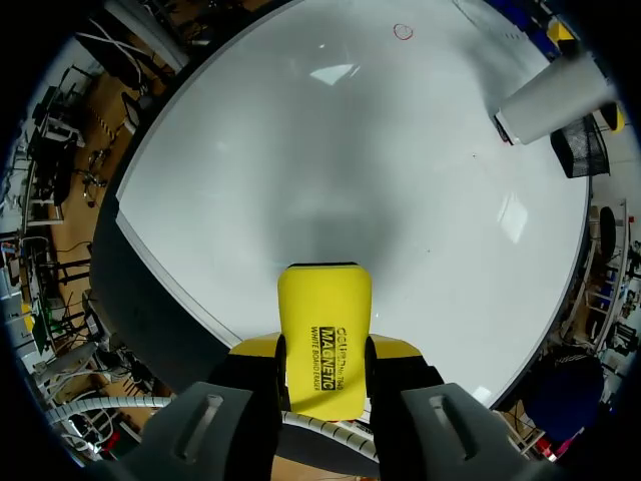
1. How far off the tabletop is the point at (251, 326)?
0.0cm.
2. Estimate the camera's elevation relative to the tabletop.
15.7cm.
